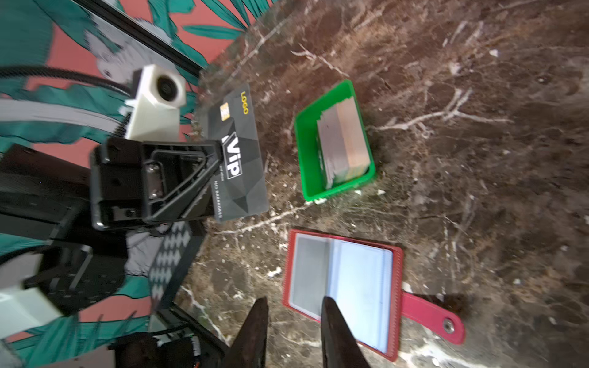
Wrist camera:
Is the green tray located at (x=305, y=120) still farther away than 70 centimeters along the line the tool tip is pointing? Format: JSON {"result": false}
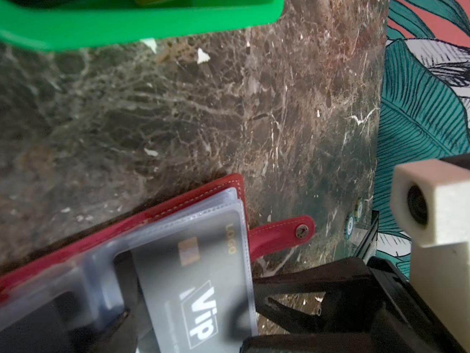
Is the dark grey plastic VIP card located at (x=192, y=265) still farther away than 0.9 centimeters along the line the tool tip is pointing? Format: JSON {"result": true}
